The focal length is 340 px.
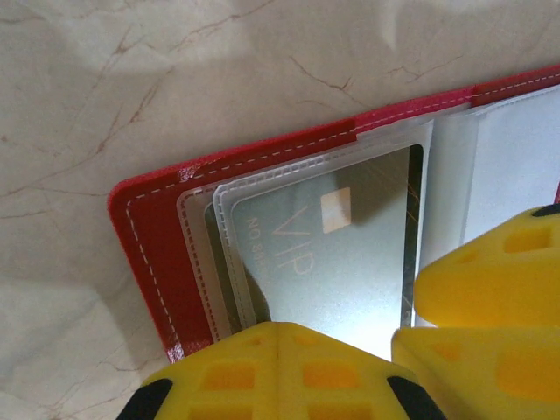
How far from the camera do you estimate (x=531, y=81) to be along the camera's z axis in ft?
0.357

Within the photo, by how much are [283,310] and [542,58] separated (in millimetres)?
115

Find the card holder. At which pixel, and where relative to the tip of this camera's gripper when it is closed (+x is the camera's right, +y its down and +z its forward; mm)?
(158,255), offset (-27, -25, -17)

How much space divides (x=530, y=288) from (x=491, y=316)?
1.3 centimetres

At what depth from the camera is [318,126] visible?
3.32 inches

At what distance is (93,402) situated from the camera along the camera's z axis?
0.088m

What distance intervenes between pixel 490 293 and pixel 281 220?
5.4 cm

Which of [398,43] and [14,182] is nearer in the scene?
[14,182]

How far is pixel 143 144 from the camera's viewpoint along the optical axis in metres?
0.070

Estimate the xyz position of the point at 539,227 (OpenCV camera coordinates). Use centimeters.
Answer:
(6.6, 0.4, 8.5)

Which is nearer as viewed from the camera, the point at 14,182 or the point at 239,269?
the point at 14,182

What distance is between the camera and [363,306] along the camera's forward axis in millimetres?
106

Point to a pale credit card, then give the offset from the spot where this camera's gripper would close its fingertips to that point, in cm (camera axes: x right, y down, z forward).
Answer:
[341,262], offset (1.8, -2.1, 0.3)

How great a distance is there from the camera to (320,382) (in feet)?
0.234

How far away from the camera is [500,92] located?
10.4 cm

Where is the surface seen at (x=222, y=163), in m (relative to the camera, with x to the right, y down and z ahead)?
(-0.011, -0.010, 0.075)

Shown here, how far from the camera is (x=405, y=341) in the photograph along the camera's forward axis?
0.234 feet

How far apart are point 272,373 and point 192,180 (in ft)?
0.137
